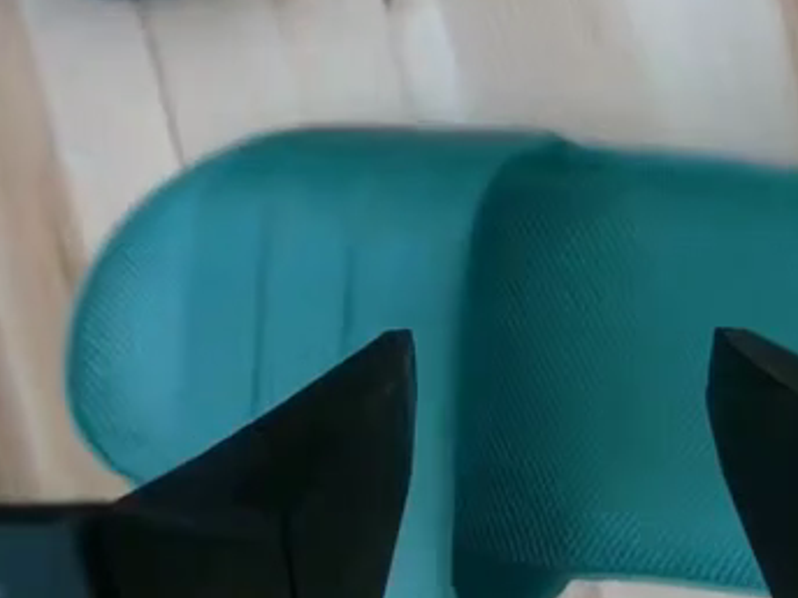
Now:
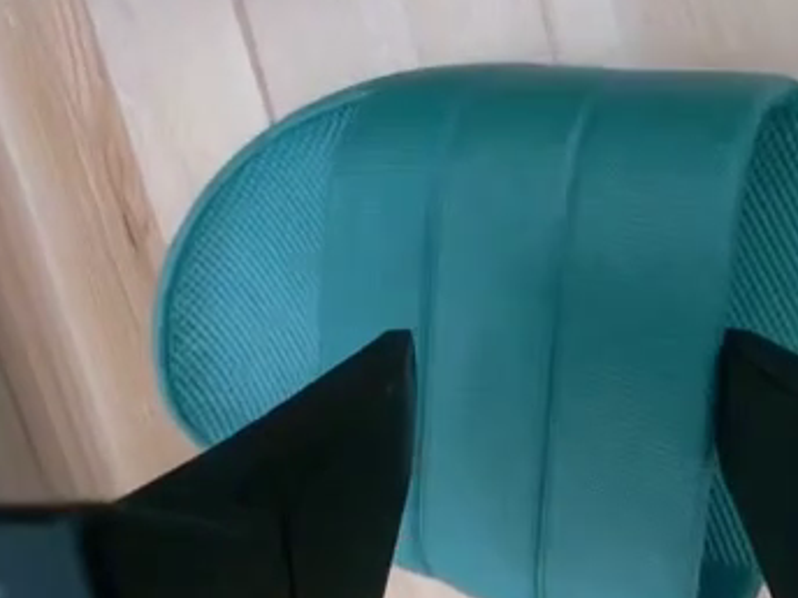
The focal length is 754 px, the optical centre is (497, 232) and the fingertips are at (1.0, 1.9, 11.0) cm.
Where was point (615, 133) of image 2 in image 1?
[395, 180]
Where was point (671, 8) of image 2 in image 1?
[504, 76]
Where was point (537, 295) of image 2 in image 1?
[338, 319]
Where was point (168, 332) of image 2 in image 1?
[77, 360]
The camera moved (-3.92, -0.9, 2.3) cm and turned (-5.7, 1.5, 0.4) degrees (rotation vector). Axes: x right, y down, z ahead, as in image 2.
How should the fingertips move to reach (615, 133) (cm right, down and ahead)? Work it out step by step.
Same point in image 1: (395, 180)
Lens distortion: small
Without the rotation = (395, 180) rotated by (5.7, -1.5, -0.4) degrees = (373, 104)
Shift in x = 373 - 615 = -242 px
Pixels from centre = 373 - 497 = -124 px
Depth = (focal length * move right - pixels from centre * move ahead) / shift = (754 * (-3.92) - (-124) * 2.3) / (-242) = (-2955.68 - (-285.2)) / (-242) = -2670.48 / (-242) = 11.0 cm
Right of the camera = (x - centre x) * depth / focal length = (615 - 497) * 11.0 / 754 = 1.7 cm
Down from the camera = (y - centre y) * depth / focal length = (133 - 232) * 11.0 / 754 = -1.4 cm
From the fingertips = (right, down, depth) - fingertips = (1.7, -1.4, 11.0) - (1.0, 1.9, 11.0) = (0.7, -3.3, 0.0) cm
If I closed now, would that point be between the fingertips? no
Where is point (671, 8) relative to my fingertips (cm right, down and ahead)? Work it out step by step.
Same point in image 1: (504, 76)
Lens distortion: small
Without the rotation = (504, 76) rotated by (5.7, -1.5, -0.4) degrees = (483, -4)
Shift in x = 483 - 671 = -188 px
Pixels from centre = 483 - 497 = -14 px
Depth = (focal length * move right - pixels from centre * move ahead) / shift = (754 * (-3.92) - (-14) * 2.3) / (-188) = (-2955.68 - (-32.2)) / (-188) = -2923.48 / (-188) = 15.6 cm
Right of the camera = (x - centre x) * depth / focal length = (671 - 497) * 15.6 / 754 = 3.6 cm
Down from the camera = (y - centre y) * depth / focal length = (8 - 232) * 15.6 / 754 = -4.6 cm
From the fingertips = (right, down, depth) - fingertips = (3.6, -4.6, 15.6) - (1.0, 1.9, 11.0) = (2.6, -6.5, 4.6) cm
If I closed now, would that point be between the fingertips? no
